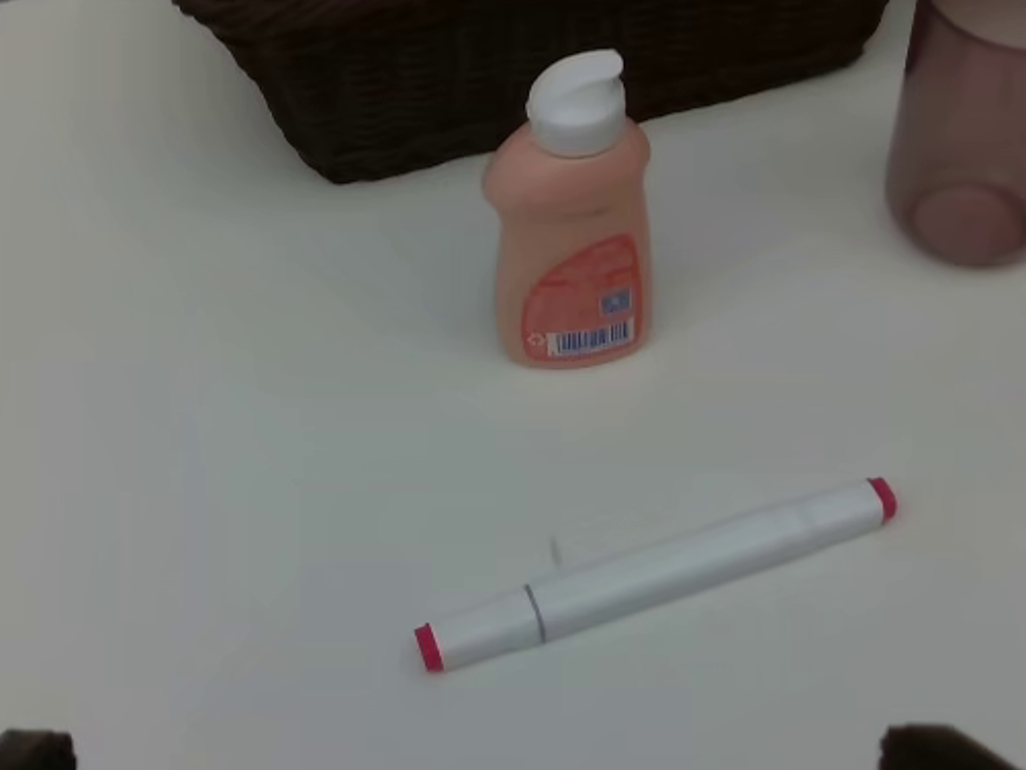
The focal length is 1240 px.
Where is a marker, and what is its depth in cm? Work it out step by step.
Position in the image: (655, 574)
Edge pixels: (418, 651), (892, 493)
Size in the image = √((892 - 418)² + (651 - 493)²) = 500 px
Physical size ≈ 15.6 cm
Depth = focal length × physical size / size in the image = 1240 × 15.6 / 500 = 38.7 cm
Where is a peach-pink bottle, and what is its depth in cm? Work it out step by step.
Position in the image: (571, 217)
Edge pixels: (495, 209), (646, 209)
Size in the image = 646 - 495 = 151 px
Physical size ≈ 5.0 cm
Depth = focal length × physical size / size in the image = 1240 × 5.0 / 151 = 41.1 cm
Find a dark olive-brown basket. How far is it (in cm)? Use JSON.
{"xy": [452, 72], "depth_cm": 46.9}
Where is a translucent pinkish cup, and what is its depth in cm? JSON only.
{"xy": [986, 131], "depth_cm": 40.3}
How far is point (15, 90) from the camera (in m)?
0.562
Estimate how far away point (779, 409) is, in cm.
42.9
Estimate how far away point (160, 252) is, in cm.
49.7
